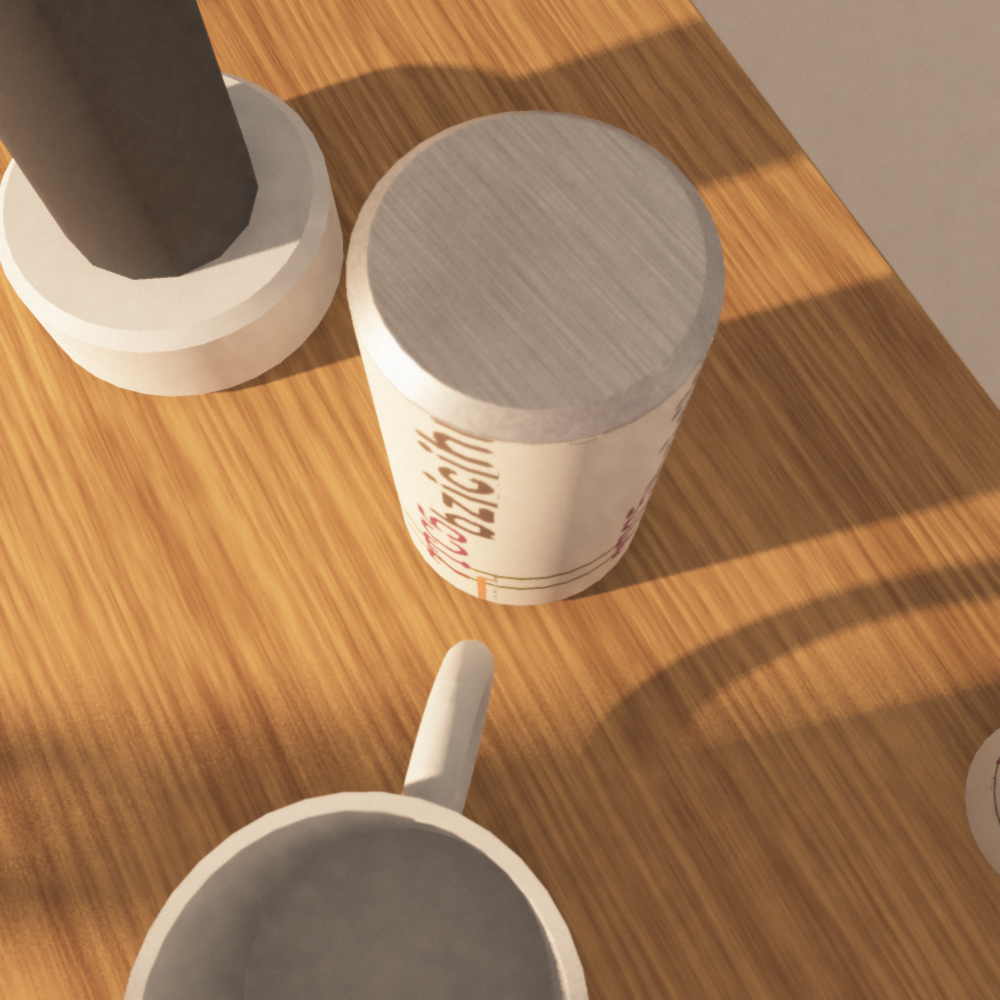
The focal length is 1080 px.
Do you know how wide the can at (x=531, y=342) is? ~6.4 cm.
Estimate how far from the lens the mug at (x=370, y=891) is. ~26.2 cm.
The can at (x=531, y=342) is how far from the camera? ~17.9 cm.
